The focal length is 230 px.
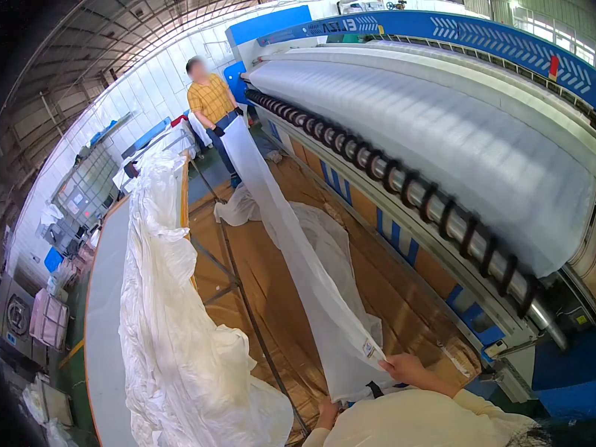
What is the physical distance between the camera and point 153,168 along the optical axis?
1620 millimetres

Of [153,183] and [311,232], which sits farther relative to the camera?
[311,232]

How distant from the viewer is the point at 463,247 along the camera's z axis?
587 mm

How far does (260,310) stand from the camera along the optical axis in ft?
5.24

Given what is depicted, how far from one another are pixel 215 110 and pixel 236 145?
481mm

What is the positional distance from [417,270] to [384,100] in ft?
3.61

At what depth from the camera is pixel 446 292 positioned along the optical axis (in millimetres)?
1098

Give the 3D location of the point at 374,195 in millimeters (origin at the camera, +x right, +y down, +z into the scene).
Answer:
(484, -182, 1402)

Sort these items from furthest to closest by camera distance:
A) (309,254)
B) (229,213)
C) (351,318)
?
(229,213), (309,254), (351,318)

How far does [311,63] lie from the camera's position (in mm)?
1357

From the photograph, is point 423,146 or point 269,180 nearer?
point 423,146

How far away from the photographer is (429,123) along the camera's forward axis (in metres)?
0.57

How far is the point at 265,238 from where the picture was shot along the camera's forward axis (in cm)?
214.2

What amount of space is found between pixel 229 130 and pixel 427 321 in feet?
8.49

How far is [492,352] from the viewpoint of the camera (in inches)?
31.65

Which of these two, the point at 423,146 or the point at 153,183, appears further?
the point at 153,183

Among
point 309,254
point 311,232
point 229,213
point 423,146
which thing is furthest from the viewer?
point 229,213

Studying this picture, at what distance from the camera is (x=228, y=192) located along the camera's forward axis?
2.70 meters

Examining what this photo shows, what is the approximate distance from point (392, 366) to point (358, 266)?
1205 millimetres

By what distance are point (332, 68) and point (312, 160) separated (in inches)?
41.99

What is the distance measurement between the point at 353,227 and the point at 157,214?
1435mm

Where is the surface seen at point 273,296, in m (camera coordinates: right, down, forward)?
(-0.192, 0.546, 1.648)

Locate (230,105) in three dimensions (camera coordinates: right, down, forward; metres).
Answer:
(-0.793, -1.322, 2.248)
